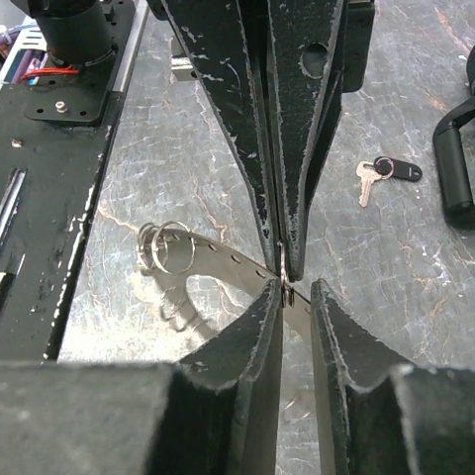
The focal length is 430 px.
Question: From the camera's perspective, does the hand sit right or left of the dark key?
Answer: left

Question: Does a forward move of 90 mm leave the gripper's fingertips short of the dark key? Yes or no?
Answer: yes

